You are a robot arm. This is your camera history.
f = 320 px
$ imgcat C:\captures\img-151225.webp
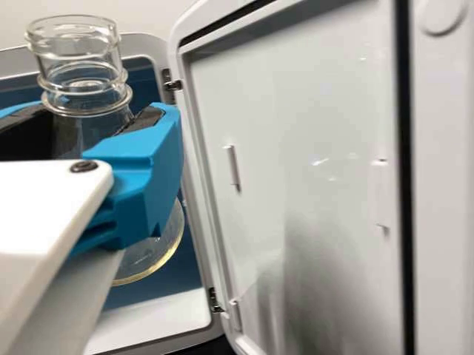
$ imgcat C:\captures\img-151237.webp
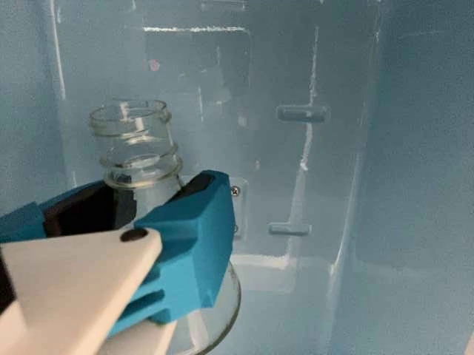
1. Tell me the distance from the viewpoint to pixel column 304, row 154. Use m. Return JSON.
{"value_m": 0.196}
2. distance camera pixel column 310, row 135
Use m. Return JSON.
{"value_m": 0.192}
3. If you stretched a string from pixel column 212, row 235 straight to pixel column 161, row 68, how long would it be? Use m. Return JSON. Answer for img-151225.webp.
{"value_m": 0.188}
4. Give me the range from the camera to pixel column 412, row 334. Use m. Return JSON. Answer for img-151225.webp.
{"value_m": 0.172}
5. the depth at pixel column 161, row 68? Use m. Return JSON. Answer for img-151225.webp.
{"value_m": 0.345}
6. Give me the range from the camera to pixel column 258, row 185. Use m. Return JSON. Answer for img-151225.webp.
{"value_m": 0.259}
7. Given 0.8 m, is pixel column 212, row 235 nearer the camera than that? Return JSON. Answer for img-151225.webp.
{"value": true}
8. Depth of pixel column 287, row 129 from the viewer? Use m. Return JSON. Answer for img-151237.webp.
{"value_m": 0.192}
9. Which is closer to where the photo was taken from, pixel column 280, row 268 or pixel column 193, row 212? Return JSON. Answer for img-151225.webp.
{"value": "pixel column 280, row 268"}
